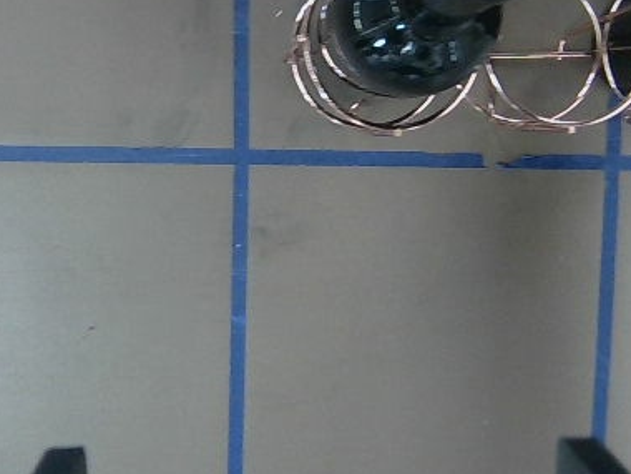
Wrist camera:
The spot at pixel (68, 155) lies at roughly 0.46 meters from the camera.
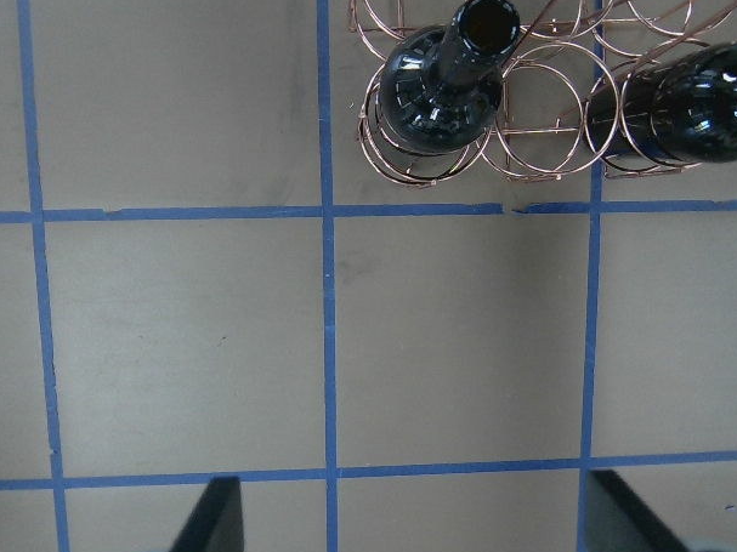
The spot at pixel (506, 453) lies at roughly 0.52 meters from the camera.
